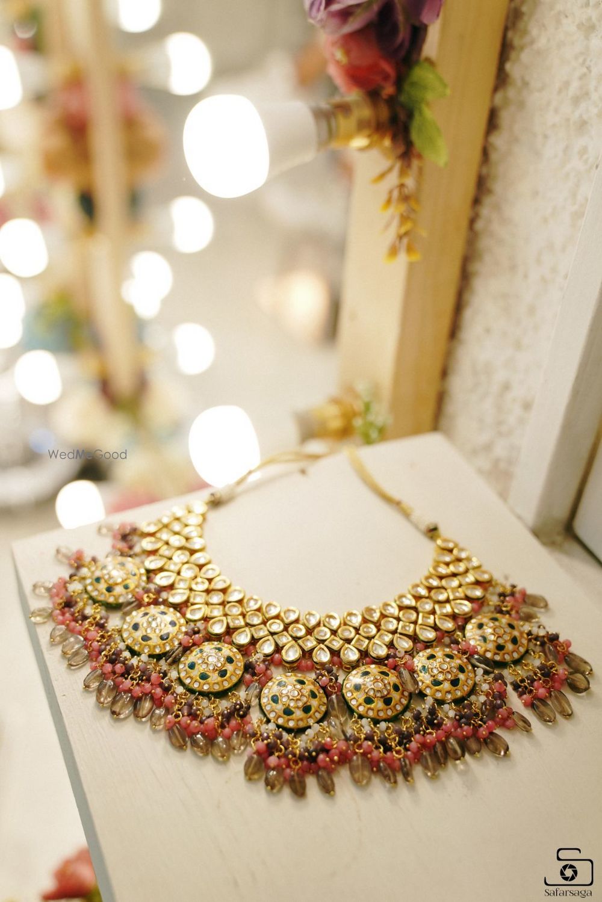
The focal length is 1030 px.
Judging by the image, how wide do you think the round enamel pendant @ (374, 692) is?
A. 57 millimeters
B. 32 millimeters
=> B. 32 millimeters
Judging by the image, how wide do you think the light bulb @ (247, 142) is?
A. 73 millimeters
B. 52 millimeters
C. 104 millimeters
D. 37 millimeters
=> B. 52 millimeters
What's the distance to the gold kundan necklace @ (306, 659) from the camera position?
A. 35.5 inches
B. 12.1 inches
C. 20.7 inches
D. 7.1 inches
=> C. 20.7 inches
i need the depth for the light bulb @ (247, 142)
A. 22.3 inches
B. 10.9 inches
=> A. 22.3 inches
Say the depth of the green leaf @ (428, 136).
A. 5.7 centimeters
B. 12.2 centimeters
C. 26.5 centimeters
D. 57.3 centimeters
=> D. 57.3 centimeters
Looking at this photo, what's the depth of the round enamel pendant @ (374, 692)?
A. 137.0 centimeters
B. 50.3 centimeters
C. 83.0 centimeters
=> B. 50.3 centimeters
